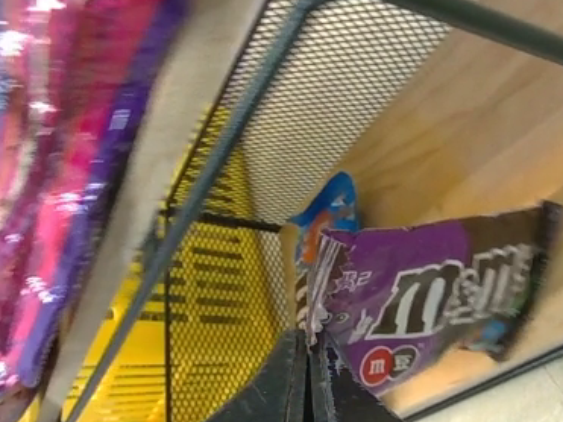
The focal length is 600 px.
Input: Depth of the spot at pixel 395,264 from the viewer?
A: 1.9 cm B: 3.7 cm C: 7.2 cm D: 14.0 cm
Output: D: 14.0 cm
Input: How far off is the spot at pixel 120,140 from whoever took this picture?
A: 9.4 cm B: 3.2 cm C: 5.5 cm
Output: A: 9.4 cm
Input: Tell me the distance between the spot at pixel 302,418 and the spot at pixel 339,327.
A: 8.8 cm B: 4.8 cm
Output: B: 4.8 cm
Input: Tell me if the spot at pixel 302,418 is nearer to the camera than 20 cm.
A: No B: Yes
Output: B: Yes
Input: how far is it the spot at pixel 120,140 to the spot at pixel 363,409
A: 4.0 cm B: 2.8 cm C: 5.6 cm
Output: C: 5.6 cm
